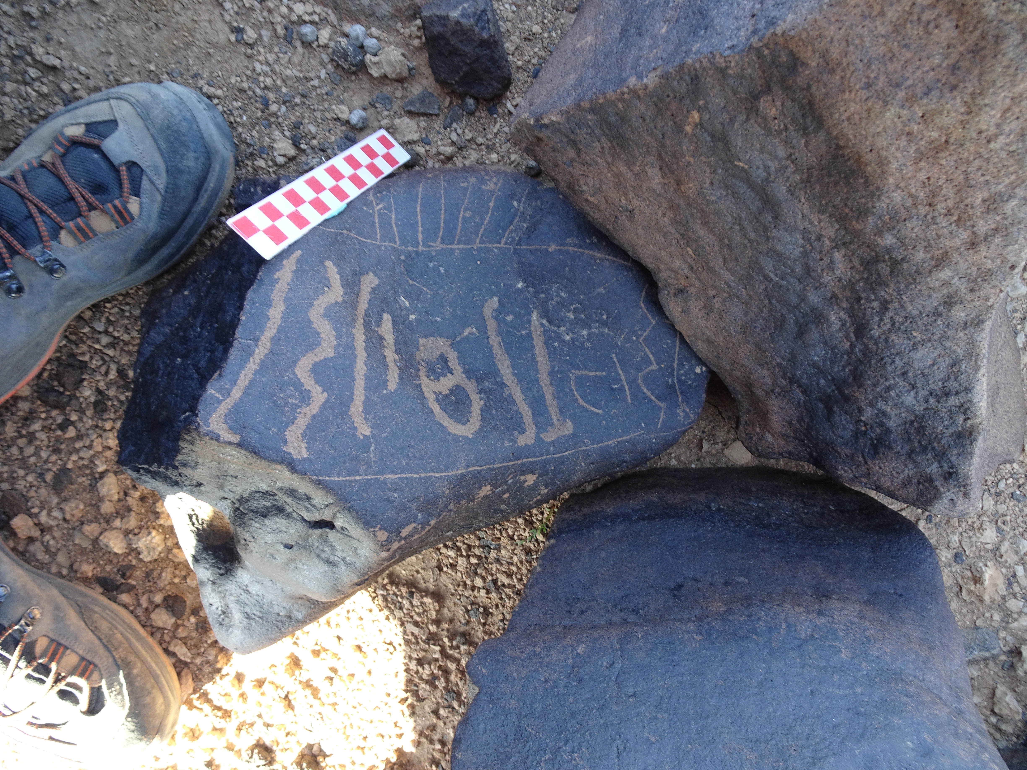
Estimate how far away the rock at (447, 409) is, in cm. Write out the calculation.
Endpoints: (145, 486), (626, 253)
Real size ≈ 32.9 cm
Size in pixels = √((626 − 145)² + (486 − 253)²) = 534 px
Focal length ≈ 710 px
Distance = focal length × real size ÷ size in pixels = 710 × 32.9 ÷ 534 = 43.7 cm
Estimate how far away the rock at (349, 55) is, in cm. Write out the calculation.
Endpoints: (334, 44), (361, 66)
Real size ≈ 2.4 cm
Size in pixels = √((361 − 334)² + (66 − 44)²) = 35 px
Distance = focal length × real size ÷ size in pixels = 710 × 2.4 ÷ 35 = 48.7 cm
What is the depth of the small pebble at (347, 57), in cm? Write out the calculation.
Endpoints: (334, 43), (362, 66)
Real size ≈ 2.4 cm
Size in pixels = √((362 − 334)² + (66 − 43)²) = 36 px
Distance = focal length × real size ÷ size in pixels = 710 × 2.4 ÷ 36 = 47.3 cm
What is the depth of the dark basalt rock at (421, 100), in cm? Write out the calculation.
Endpoints: (403, 103), (440, 103)
Real size ≈ 2.6 cm
Size in pixels = 440 − 403 = 37 px
Distance = focal length × real size ÷ size in pixels = 710 × 2.6 ÷ 37 = 49.9 cm
